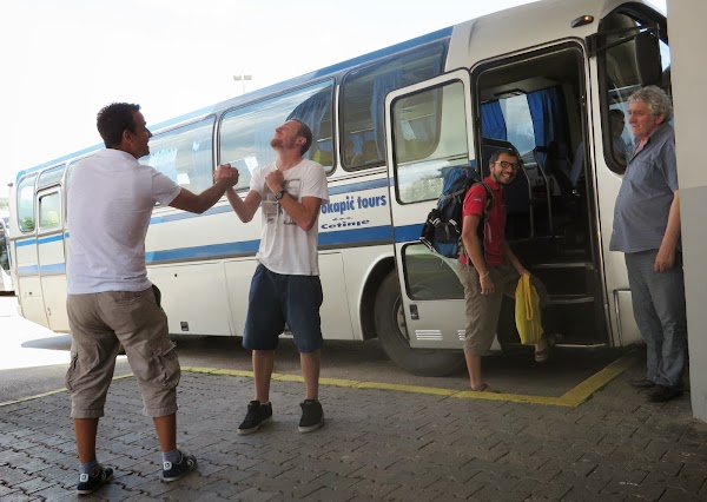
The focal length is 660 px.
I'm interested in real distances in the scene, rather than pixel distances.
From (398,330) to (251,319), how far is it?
205 centimetres

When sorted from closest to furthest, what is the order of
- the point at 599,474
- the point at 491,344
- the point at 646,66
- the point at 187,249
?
the point at 599,474 < the point at 646,66 < the point at 491,344 < the point at 187,249

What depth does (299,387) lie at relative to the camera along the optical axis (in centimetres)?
581

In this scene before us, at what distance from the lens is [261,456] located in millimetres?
3984

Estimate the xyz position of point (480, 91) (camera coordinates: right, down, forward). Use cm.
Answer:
(106, -133, 554)

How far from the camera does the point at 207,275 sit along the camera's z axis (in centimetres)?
782

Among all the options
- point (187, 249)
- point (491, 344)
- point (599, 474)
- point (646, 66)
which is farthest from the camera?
point (187, 249)

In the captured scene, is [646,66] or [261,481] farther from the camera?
[646,66]

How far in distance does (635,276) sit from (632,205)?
1.68 ft

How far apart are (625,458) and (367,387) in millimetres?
2469

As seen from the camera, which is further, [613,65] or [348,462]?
[613,65]

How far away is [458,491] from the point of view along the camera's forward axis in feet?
10.7

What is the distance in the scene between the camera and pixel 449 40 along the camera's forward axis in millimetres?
5762

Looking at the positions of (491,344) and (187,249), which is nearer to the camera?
(491,344)

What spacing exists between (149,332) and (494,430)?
2170 millimetres

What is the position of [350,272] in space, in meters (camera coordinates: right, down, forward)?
(-0.03, 0.21, 6.38)

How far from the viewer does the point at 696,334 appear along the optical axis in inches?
147

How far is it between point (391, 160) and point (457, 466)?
3058mm

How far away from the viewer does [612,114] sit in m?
4.97

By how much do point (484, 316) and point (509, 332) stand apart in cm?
61

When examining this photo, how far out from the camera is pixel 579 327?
561cm

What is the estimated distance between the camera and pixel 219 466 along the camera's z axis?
153 inches

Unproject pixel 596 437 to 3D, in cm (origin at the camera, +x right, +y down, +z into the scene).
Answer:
(142, 109, 386)
